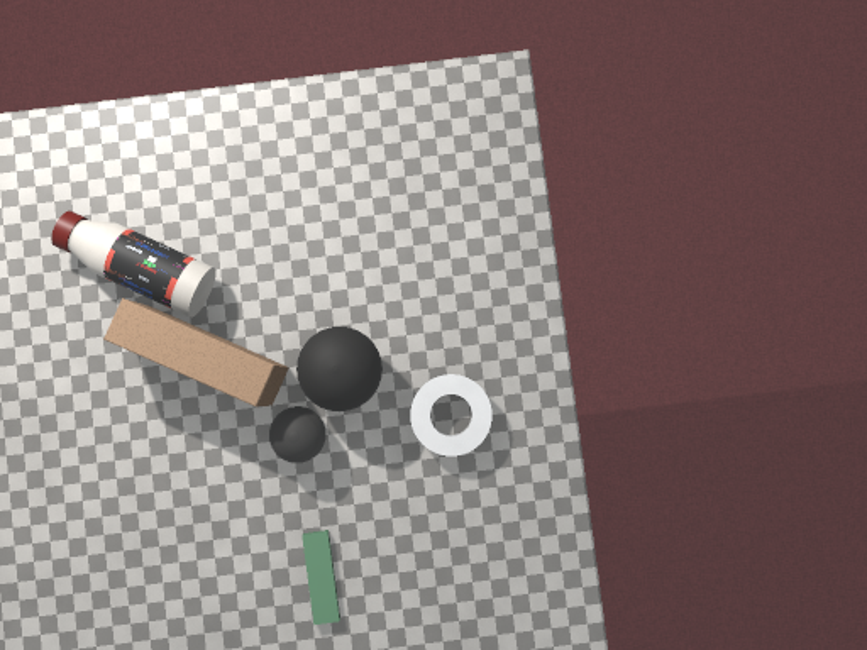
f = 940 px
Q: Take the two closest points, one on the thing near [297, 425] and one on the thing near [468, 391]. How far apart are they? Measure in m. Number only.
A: 0.06
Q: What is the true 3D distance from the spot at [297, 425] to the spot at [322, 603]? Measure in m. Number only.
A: 0.14
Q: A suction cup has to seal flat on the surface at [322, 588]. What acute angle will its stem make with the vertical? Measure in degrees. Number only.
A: 0
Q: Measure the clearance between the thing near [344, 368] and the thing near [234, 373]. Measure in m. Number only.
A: 0.01
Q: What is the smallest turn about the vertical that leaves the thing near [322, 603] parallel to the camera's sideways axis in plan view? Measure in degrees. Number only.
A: 82
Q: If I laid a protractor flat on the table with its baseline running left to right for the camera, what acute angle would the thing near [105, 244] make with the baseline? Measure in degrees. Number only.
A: 25
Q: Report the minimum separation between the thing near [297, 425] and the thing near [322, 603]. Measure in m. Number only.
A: 0.06
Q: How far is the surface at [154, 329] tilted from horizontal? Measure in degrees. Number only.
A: 0
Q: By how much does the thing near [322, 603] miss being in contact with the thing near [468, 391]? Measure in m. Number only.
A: 0.10
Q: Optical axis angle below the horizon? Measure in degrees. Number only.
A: 86
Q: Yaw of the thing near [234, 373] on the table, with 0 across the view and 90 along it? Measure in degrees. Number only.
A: 24
